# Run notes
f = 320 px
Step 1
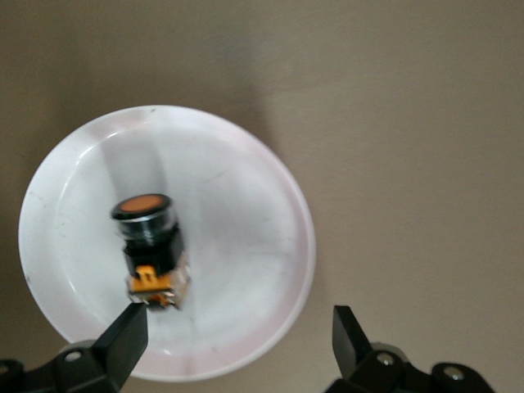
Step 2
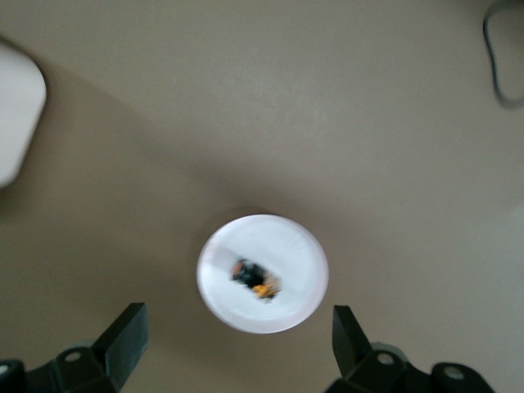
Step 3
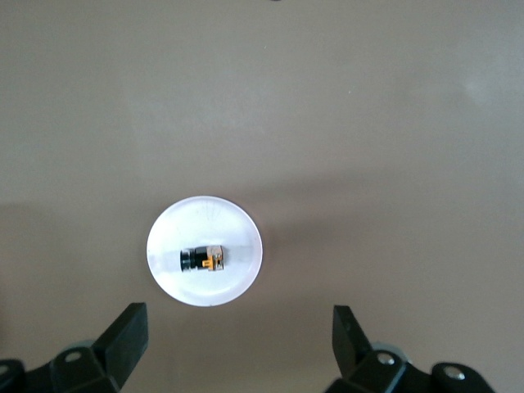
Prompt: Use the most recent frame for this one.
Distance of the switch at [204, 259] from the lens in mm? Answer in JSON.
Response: {"estimate_mm": 494}

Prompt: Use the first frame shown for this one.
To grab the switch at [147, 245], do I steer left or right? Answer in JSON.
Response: {"estimate": "left"}

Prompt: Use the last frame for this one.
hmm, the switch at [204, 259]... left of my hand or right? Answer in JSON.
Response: {"estimate": "left"}

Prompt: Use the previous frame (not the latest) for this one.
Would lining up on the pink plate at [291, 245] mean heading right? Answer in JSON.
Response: {"estimate": true}

